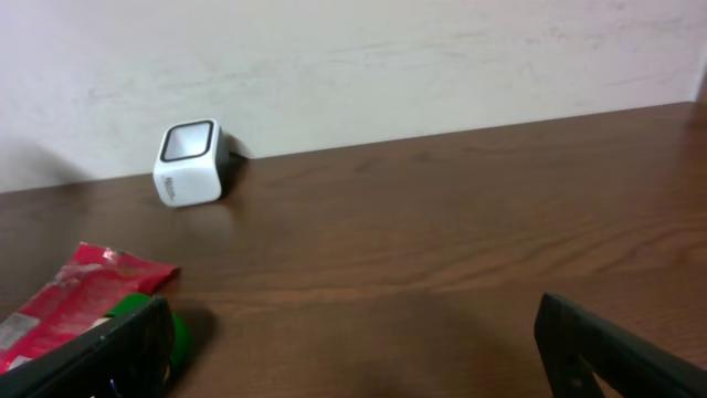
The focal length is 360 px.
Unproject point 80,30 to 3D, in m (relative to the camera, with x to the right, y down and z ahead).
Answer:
(-0.393, -0.243, 0.516)

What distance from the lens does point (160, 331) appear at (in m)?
0.088

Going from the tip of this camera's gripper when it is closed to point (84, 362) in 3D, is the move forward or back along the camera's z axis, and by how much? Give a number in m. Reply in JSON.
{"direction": "back", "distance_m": 0.032}

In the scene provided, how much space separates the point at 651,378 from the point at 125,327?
0.100m

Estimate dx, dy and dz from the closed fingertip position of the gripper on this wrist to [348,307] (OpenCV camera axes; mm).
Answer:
(-1, 61, 216)

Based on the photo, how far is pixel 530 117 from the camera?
59.0cm

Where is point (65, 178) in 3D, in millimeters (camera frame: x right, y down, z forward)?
(-515, -34, 643)

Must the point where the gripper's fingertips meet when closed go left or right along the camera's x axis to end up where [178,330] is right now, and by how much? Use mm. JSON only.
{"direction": "left", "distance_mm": 134}

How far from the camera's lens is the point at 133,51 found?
1.743 feet

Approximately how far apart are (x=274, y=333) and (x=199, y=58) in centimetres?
43.3

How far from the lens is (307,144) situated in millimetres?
611

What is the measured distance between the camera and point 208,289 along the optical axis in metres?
0.358

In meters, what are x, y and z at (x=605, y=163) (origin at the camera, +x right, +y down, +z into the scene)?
(0.325, -0.044, 0.451)

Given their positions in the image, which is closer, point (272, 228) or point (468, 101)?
point (272, 228)

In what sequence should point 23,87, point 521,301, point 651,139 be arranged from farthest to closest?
point 23,87 → point 651,139 → point 521,301

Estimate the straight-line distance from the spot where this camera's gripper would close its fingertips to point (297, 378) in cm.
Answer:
19.7

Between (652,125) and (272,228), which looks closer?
(272,228)

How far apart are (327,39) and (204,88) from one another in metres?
0.208

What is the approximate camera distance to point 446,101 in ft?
1.882

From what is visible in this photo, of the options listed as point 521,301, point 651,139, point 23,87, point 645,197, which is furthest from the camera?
point 23,87

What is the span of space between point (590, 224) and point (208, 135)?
0.492 m

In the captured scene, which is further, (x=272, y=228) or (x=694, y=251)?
(x=272, y=228)

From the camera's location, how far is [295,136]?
1.979 ft

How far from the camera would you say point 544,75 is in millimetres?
555

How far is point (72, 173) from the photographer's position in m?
0.636

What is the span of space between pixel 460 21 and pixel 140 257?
52.8cm

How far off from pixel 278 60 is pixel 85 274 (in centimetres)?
37.4
